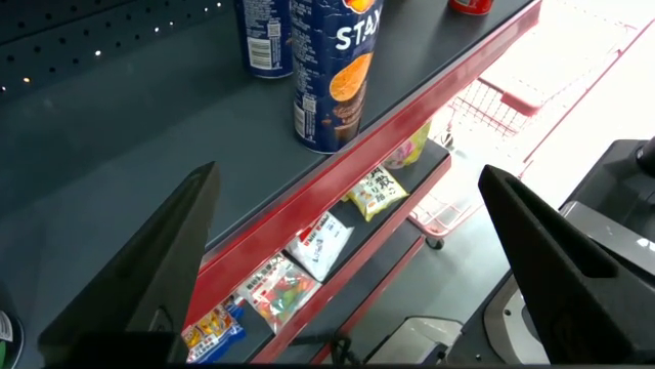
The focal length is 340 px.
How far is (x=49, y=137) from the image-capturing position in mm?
329

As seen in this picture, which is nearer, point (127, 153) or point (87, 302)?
point (87, 302)

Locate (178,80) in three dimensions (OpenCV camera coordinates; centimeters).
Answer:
(-17.2, -12.8, 38.8)

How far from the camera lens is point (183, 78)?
39.0 cm

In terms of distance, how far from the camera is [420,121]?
412mm

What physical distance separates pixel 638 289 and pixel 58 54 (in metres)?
0.50

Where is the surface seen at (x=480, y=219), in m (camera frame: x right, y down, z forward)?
(0.660, 0.127, 1.434)

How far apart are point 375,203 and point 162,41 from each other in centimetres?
52.7

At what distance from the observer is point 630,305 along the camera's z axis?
7.2cm

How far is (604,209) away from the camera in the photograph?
461mm

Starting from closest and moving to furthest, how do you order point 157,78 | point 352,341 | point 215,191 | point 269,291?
point 215,191, point 157,78, point 269,291, point 352,341

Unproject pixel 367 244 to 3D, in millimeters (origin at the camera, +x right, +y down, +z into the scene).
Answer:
(93, 123, 759)

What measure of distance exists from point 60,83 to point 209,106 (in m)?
0.17

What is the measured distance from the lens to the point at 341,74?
0.867 ft

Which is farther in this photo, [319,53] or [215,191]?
[319,53]

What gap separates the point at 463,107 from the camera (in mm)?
855

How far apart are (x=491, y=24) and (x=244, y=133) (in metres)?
0.41

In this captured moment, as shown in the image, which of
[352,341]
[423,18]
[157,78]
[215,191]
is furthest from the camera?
[352,341]

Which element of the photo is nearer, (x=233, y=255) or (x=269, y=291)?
(x=233, y=255)

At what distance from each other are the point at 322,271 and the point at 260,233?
429 millimetres

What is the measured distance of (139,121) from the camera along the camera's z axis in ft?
1.14

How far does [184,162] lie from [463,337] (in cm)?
35.5

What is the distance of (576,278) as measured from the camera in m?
0.08
